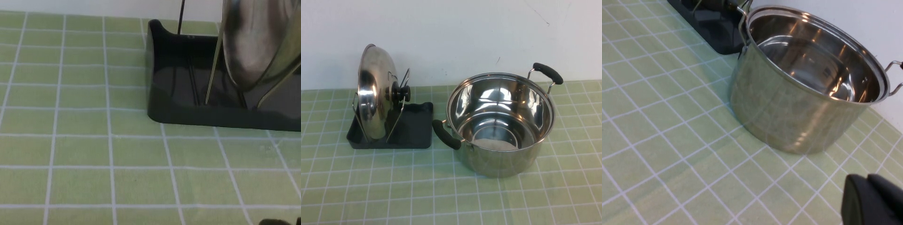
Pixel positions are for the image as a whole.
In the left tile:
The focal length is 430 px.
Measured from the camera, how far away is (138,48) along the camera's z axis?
1.797 ft

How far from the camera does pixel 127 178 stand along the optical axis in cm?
35.7

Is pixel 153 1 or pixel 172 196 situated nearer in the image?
pixel 172 196

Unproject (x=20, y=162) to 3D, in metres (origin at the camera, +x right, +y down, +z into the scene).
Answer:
(-0.110, 0.042, 0.360)

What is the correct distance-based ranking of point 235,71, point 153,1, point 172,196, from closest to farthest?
point 172,196 < point 235,71 < point 153,1

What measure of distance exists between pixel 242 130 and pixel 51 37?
27.4 cm

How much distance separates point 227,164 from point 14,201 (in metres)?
0.183

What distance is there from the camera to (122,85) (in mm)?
476

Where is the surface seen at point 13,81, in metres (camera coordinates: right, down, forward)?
(-0.147, -0.033, 0.461)

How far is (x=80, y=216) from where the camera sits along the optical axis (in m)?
0.318

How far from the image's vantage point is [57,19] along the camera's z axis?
0.598 metres

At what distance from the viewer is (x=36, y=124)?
0.404 m

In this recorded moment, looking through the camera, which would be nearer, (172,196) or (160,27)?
(172,196)

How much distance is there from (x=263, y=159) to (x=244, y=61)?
3.93 inches

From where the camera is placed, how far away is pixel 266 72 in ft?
1.237

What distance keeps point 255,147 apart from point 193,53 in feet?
0.581

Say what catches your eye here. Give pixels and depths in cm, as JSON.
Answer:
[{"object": "rack", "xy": [183, 92], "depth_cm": 47.8}]

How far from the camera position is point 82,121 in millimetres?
416
